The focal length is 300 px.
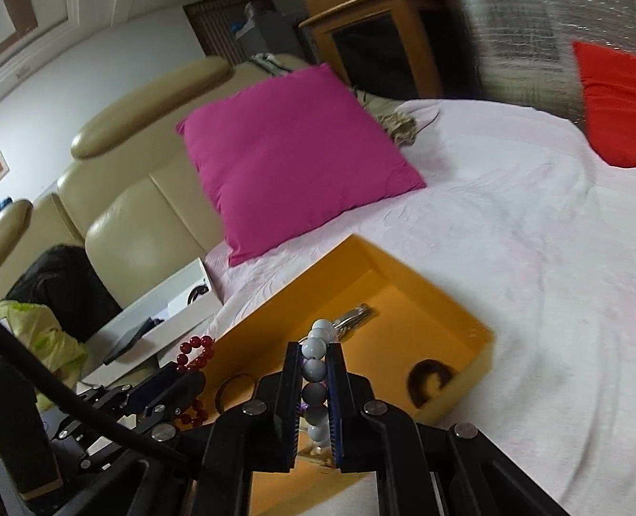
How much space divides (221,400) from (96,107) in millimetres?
4263

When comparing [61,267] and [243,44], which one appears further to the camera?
[243,44]

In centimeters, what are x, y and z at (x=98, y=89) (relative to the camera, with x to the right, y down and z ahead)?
(-287.6, -230.3, 259.6)

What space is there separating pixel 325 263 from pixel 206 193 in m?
0.317

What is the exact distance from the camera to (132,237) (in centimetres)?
53.7

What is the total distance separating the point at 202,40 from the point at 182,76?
158.02 inches

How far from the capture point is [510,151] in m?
0.448

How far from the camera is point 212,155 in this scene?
1.648 ft

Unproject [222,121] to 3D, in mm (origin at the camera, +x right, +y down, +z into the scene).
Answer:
(-185, -270, 510)

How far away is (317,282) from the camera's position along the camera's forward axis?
33.7 centimetres

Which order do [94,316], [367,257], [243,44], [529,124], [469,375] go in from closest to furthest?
[469,375] < [367,257] < [529,124] < [94,316] < [243,44]

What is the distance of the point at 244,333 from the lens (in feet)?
1.052

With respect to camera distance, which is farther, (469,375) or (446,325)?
(446,325)

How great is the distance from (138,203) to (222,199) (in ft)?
0.741

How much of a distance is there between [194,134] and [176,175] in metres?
0.104

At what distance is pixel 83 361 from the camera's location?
39.3 centimetres

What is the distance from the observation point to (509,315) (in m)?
0.254

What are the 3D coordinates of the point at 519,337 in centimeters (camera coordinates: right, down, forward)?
(19.7, 7.5, 23.1)

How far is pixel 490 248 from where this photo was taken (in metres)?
0.328

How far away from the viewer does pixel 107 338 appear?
0.475 m

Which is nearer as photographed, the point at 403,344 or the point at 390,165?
the point at 403,344

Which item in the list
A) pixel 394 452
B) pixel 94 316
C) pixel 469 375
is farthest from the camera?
pixel 94 316

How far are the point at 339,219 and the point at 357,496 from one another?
0.431 metres
